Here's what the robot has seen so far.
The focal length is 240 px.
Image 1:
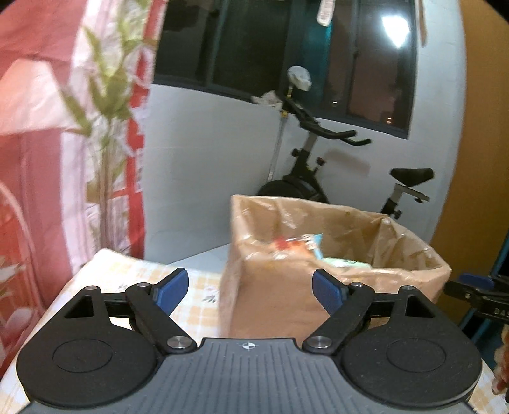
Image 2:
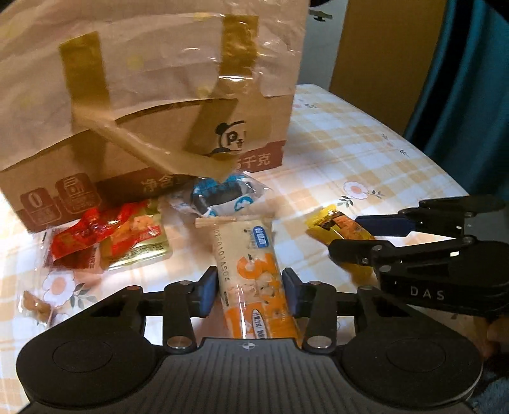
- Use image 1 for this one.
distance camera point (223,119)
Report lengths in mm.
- 1292 mm
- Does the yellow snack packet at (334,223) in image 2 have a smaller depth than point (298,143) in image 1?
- yes
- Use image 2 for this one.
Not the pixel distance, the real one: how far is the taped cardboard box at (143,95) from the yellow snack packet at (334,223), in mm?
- 177 mm
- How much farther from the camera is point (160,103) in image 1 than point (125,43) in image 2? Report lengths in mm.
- 850 mm
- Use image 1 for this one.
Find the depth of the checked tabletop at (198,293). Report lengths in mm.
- 457 mm
